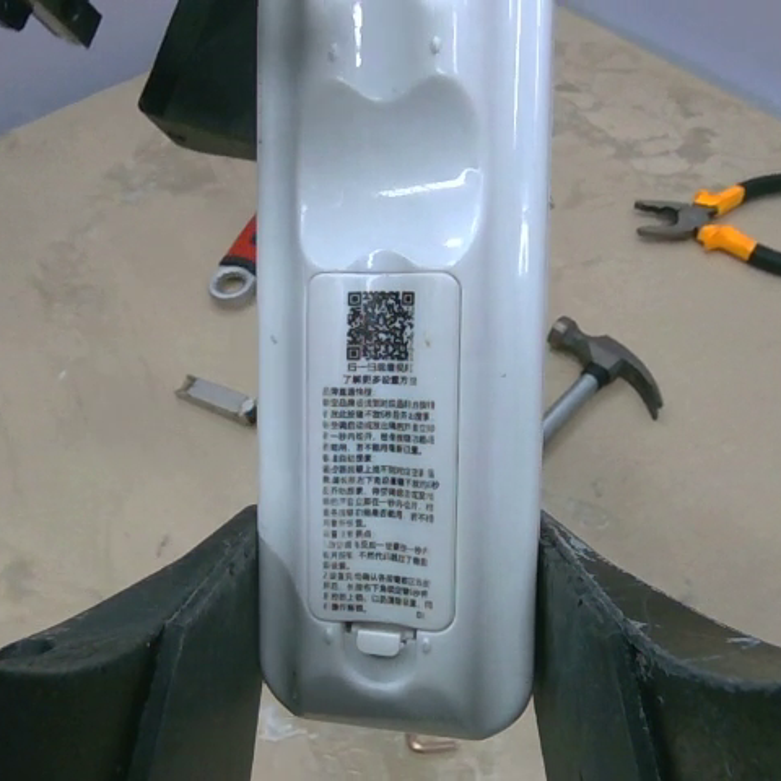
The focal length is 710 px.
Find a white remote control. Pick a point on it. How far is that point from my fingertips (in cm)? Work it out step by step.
Where the fingertips would meet: pixel (399, 525), depth ≈ 14.8 cm
White remote control: pixel (407, 85), depth ≈ 10.5 cm
Ahead = object depth - fingertip depth = 10.5 - 14.8 = -4.3 cm
Right of the fingertips ≈ 0.2 cm
Down from the fingertips ≈ -7.3 cm
Distance = √(ahead² + right² + down²) = √((-4.3)² + 0.2² + (-7.3)²) = 8.5 cm
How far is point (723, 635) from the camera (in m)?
0.080
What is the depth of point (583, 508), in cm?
38.0
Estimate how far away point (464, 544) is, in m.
0.108
